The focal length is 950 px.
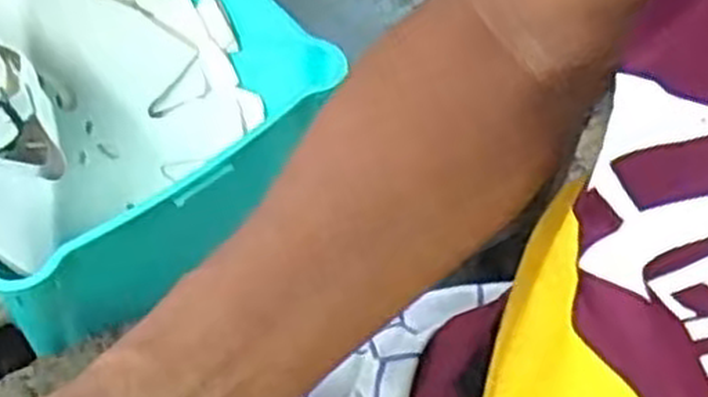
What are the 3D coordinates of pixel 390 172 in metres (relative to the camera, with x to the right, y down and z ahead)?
(0.015, -0.011, 0.394)

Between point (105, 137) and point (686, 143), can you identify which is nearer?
point (686, 143)

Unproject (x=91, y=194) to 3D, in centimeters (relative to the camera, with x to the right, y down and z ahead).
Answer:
(-17.0, -0.3, 61.1)

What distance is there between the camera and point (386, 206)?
396mm

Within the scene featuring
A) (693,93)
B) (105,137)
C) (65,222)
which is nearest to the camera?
(693,93)

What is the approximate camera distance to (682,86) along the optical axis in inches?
11.25

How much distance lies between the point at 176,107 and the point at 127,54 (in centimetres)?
5.0

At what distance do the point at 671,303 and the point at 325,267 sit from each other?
134 mm

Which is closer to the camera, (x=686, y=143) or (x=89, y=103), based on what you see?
(x=686, y=143)

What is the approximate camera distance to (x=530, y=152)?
0.418 m

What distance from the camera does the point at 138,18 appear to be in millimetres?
687

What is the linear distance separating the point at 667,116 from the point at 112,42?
0.472 metres

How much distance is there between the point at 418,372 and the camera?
1.759ft

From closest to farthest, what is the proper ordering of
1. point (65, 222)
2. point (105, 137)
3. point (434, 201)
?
point (434, 201), point (65, 222), point (105, 137)

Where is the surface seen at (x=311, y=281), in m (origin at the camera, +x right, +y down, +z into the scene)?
(-0.017, 0.033, 0.384)

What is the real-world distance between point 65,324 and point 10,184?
0.343 ft

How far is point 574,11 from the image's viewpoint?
1.233 ft

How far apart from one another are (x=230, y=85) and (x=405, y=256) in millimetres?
316

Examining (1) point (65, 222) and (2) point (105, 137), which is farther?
(2) point (105, 137)

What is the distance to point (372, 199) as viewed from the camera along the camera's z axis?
0.393 m

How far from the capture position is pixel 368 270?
0.396m

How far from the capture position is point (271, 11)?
0.625 m

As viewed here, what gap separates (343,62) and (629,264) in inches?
10.99
